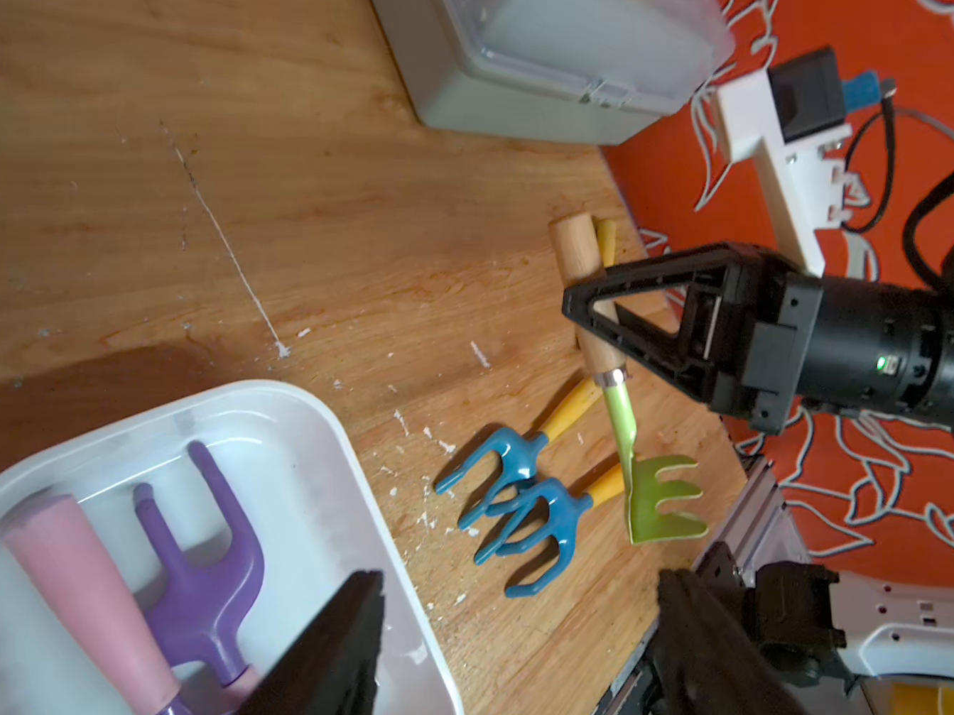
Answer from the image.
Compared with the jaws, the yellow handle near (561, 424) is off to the right.
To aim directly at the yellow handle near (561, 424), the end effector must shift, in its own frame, down.
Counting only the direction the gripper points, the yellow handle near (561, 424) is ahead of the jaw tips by 31.3 cm.
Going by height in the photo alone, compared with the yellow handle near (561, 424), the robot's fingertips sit lower.
